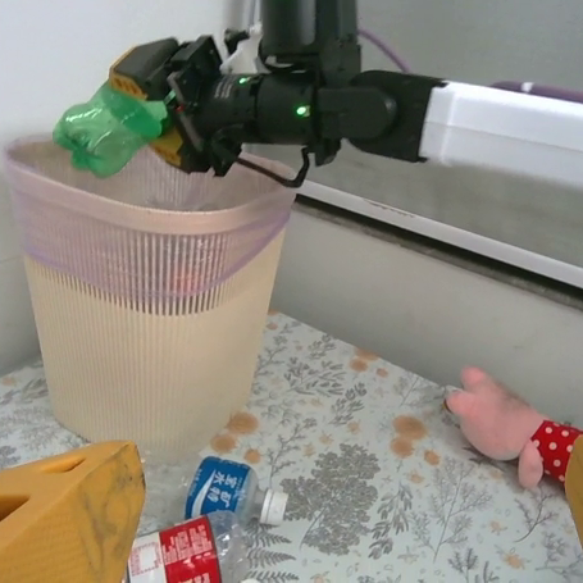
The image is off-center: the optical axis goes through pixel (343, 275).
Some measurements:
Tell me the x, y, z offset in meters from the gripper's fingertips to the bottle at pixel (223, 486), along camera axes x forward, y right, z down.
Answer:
(0.368, -0.113, 0.159)
